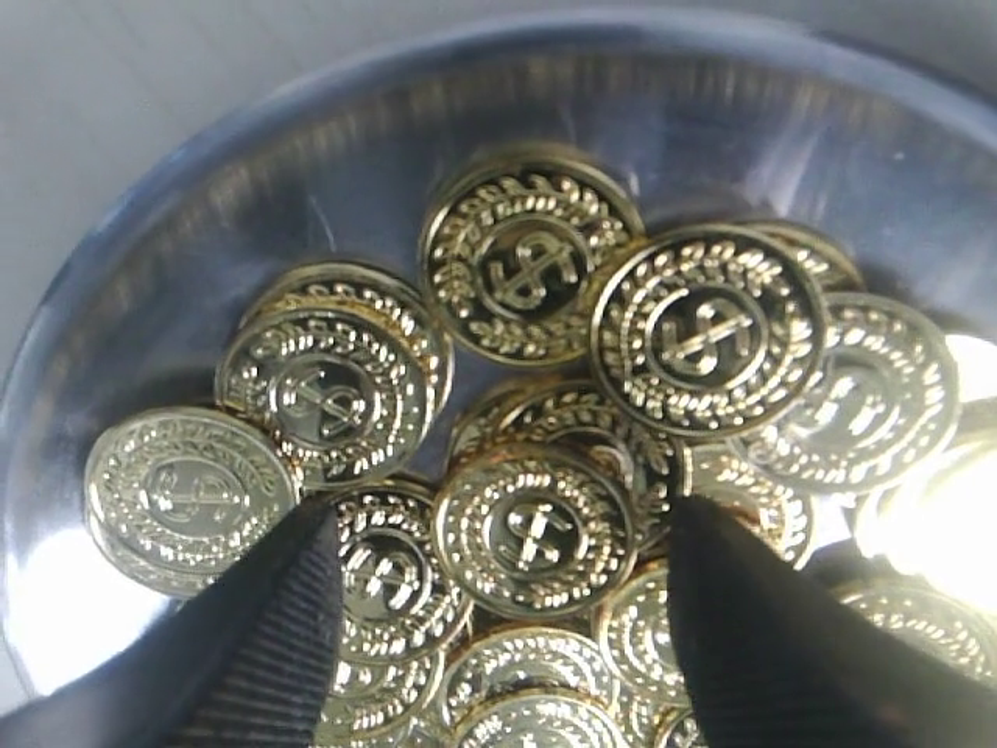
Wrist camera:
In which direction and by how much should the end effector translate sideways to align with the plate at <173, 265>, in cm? 5.1 cm left.
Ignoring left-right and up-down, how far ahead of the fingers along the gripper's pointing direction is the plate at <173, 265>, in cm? 1.5 cm.
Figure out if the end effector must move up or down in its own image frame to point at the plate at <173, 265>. Up.
